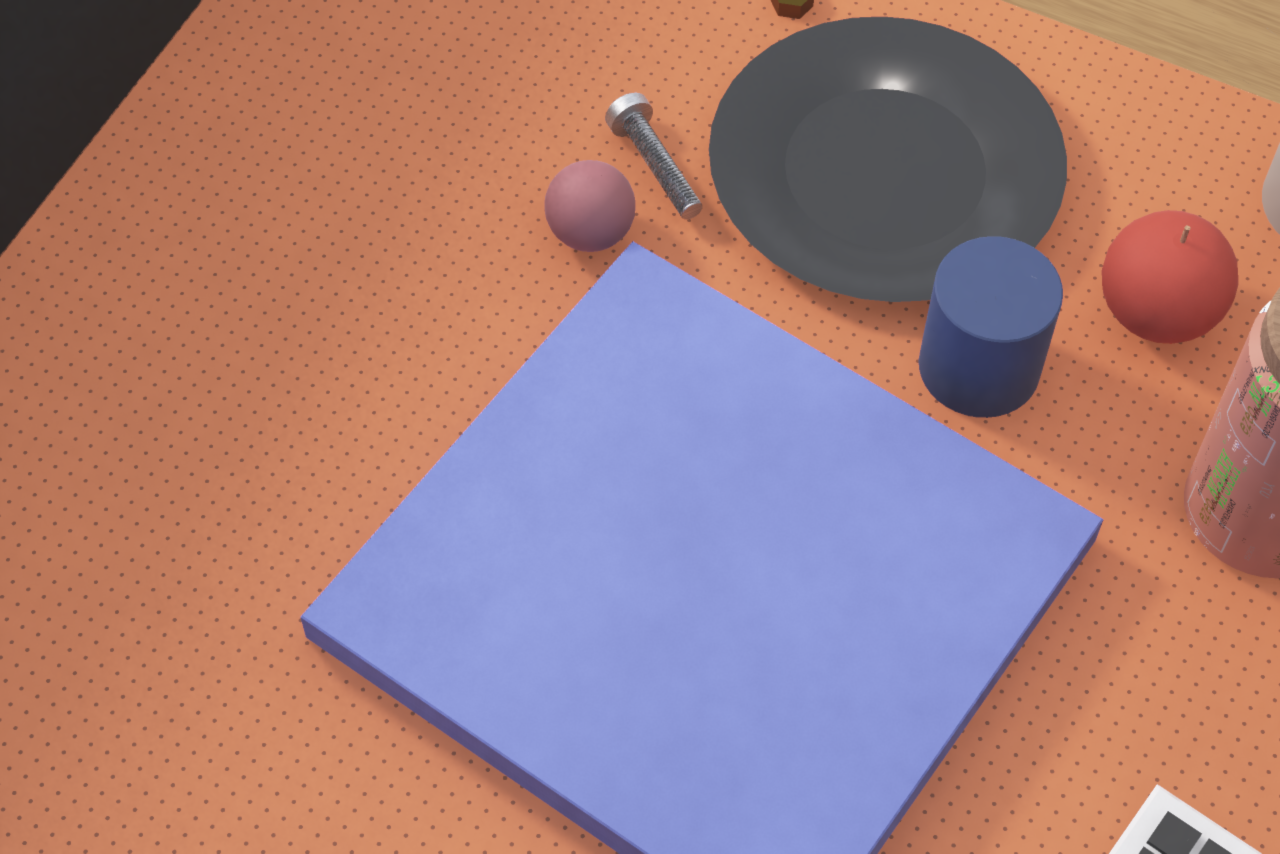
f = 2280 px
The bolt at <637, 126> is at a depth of 109.8 cm.
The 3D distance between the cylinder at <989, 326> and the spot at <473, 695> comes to 27.2 cm.
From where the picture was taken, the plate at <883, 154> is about 110.5 cm away.
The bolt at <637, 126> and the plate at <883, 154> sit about 12.0 cm from each other.
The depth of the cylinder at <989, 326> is 98.2 cm.
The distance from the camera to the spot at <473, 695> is 93.8 cm.
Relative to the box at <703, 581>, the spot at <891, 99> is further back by 15.7 cm.
